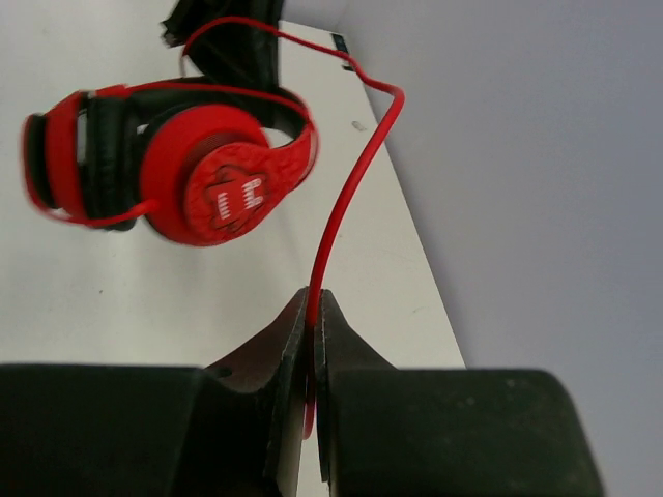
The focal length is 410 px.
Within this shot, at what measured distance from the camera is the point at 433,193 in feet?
2.384

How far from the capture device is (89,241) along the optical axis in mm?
487

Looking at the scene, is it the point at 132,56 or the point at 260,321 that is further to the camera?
the point at 132,56

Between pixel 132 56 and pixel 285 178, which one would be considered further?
pixel 132 56

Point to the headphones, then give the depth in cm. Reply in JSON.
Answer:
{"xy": [177, 166], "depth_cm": 20.9}

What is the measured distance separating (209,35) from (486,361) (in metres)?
0.583

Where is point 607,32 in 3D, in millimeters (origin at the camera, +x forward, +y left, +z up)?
(473, -325, 262)

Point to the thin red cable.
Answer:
(347, 197)

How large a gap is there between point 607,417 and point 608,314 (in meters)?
0.128

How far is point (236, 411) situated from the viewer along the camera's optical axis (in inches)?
1.77

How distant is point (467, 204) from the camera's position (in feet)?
2.172

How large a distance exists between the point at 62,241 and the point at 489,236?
0.584 m

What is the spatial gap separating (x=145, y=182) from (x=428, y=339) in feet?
1.765

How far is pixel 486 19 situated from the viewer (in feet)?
1.998

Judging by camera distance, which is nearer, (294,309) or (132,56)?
(294,309)

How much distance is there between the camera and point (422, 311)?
0.674m

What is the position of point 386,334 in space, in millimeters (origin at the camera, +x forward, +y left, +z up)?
(623, -84, -123)

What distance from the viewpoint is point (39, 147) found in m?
0.222

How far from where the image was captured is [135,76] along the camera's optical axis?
61.8 cm
